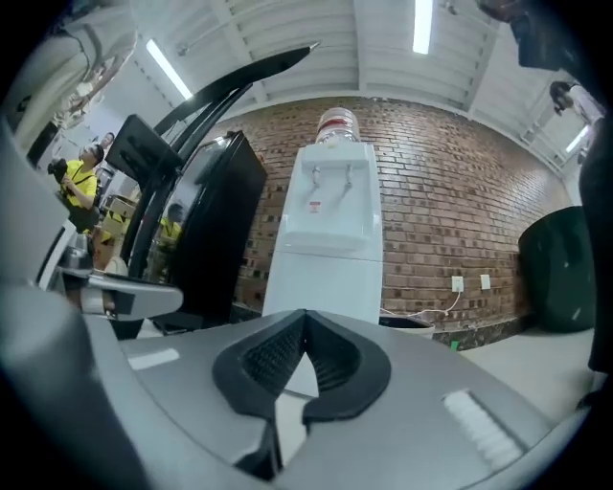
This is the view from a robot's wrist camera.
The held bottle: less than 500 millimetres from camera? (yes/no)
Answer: I'd need a view that shows the held bottle, and this one doesn't.
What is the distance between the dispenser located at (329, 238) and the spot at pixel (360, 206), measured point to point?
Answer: Somewhere around 152 millimetres.
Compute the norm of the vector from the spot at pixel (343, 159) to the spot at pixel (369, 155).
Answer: Looks like 94 millimetres.
